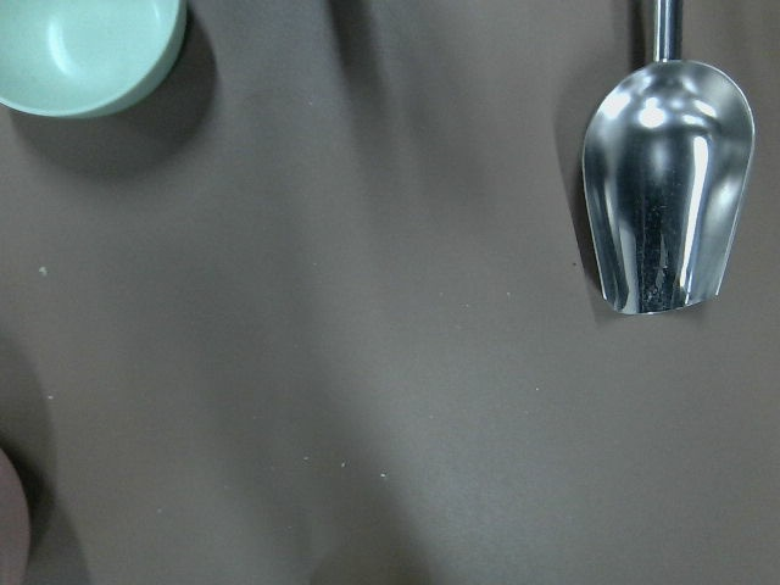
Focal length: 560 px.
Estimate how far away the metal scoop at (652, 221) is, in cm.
31.6
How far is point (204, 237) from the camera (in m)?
0.359
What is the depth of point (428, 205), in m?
0.357
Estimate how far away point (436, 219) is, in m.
0.357
